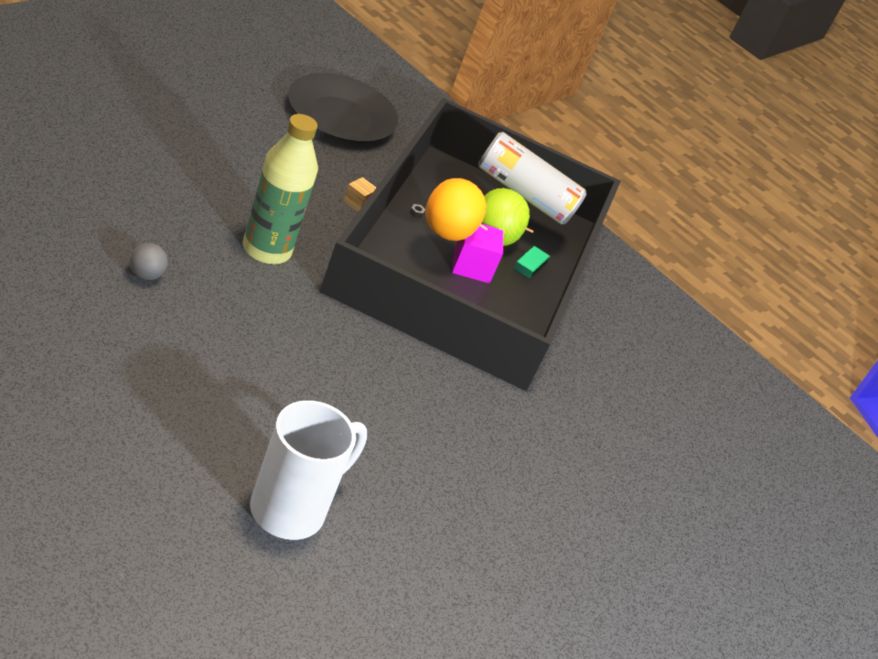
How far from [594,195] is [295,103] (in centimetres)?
41.2

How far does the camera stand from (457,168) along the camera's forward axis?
1.728m

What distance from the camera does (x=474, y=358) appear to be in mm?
1446

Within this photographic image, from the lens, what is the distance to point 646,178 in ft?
11.105

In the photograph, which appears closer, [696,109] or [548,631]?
[548,631]

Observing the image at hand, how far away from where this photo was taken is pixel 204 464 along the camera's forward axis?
48.44 inches

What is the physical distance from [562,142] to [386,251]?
191.7 centimetres

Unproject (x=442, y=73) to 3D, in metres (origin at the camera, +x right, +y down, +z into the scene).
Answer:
(0.009, -0.684, 3.450)

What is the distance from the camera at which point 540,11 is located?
3.150 m

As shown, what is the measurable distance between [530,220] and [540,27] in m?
1.631

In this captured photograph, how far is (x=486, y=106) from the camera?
10.738 feet

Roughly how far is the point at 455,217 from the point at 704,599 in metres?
0.509

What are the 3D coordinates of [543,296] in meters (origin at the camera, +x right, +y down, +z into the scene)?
(0.129, -0.041, 1.583)

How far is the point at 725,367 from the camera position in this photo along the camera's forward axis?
62.88 inches

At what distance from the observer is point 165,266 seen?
137.8 cm

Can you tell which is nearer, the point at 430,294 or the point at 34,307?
the point at 34,307

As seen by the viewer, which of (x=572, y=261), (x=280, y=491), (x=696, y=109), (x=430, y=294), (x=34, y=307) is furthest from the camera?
(x=696, y=109)
